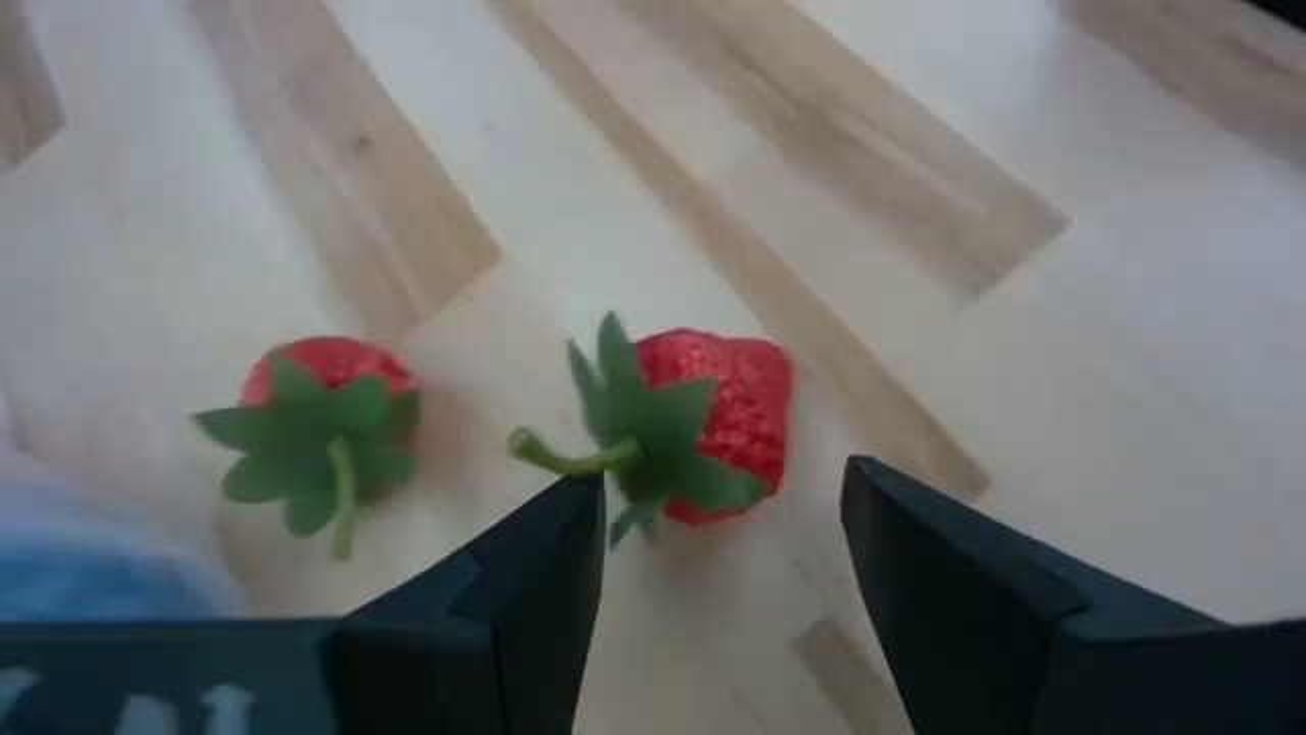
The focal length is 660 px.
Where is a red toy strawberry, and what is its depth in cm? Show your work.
Location: (686, 395)
Edges: (635, 525), (667, 331)
Apparent size = sqrt((667 - 635)^2 + (525 - 331)^2) = 197 px
True size ≈ 3.3 cm
Distance = focal length * true size / apparent size = 660 * 3.3 / 197 = 11.1 cm
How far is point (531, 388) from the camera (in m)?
0.138
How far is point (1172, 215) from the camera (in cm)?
11.5
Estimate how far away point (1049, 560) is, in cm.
6.9
